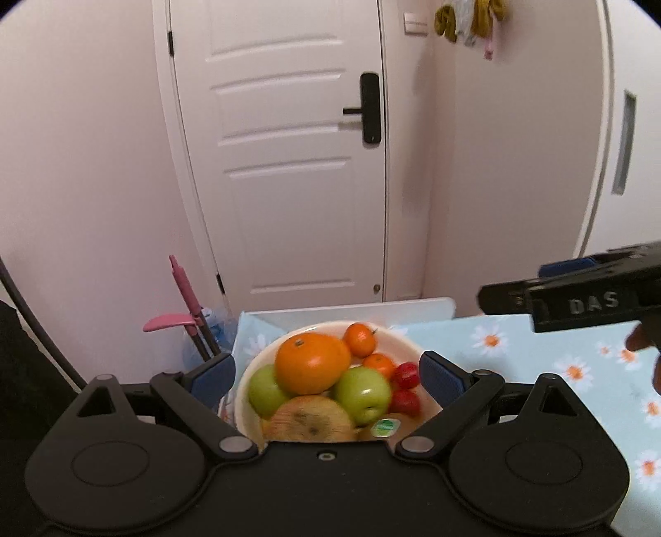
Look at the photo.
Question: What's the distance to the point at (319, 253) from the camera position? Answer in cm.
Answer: 134.2

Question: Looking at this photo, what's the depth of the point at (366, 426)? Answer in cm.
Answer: 25.6

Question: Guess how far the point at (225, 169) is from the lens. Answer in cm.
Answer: 110.4

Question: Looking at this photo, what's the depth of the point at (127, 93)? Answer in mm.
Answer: 676

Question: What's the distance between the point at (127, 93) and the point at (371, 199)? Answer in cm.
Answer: 99.6

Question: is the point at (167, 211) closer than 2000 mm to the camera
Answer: yes

